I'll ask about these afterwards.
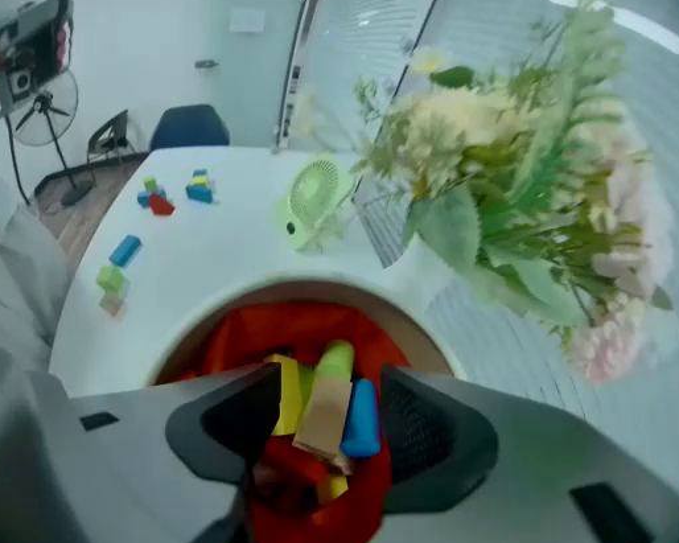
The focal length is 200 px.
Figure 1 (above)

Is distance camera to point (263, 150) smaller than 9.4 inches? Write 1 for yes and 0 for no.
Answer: 0
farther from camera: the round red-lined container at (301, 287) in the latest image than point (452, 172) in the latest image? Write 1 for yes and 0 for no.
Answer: 1
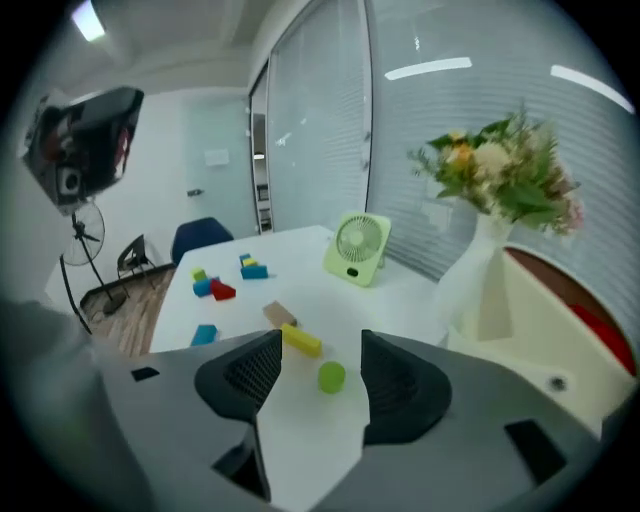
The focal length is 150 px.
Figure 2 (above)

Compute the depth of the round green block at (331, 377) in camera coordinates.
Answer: 5.5 inches
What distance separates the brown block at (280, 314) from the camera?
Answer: 9.3 inches
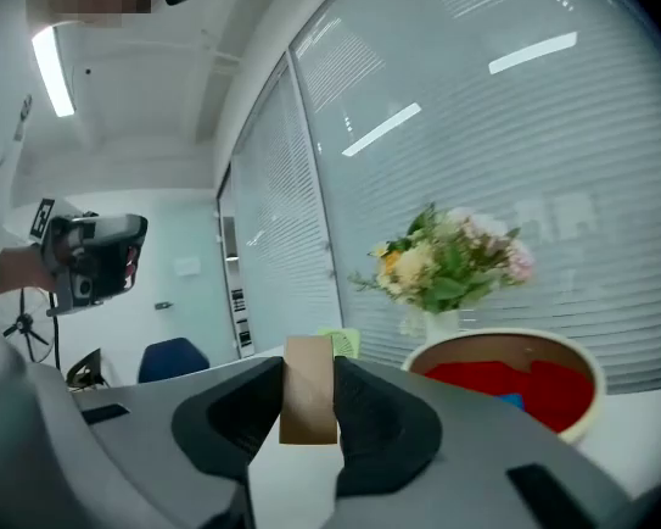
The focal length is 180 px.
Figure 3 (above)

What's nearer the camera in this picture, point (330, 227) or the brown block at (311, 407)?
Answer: the brown block at (311, 407)
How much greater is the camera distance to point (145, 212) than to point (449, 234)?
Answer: 52.1 inches
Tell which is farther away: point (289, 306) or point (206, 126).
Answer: point (206, 126)
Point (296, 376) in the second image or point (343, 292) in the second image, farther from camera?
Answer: point (343, 292) in the second image
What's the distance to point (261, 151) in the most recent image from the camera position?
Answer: 39.6 inches
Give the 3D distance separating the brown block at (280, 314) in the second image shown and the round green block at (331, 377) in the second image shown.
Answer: 5.1 inches
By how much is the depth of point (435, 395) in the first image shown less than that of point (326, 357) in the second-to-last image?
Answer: 4.6 inches
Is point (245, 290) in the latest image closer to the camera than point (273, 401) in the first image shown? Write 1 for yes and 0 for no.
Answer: 0
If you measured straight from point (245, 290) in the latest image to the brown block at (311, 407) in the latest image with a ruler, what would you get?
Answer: 57.8 inches
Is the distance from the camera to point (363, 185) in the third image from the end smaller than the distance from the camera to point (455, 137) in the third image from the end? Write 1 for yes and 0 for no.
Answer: 0
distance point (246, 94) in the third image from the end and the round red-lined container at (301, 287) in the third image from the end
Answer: 93.8 inches
